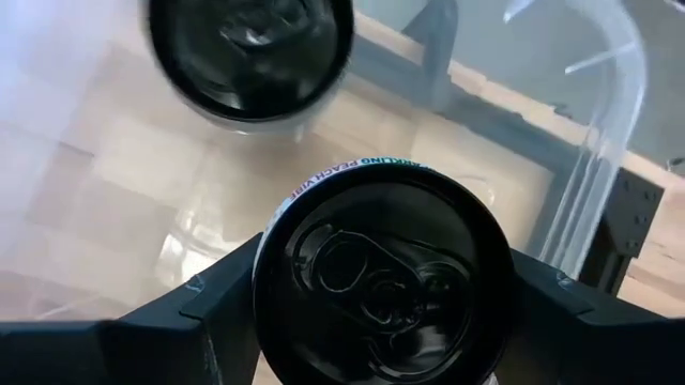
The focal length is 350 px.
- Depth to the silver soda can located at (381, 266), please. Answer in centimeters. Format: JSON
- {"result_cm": 7.9}
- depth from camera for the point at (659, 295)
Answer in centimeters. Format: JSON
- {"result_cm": 29.7}
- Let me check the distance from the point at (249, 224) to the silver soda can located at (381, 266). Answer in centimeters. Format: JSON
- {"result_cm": 18.8}
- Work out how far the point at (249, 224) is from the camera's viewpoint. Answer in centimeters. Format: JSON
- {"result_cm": 25.1}
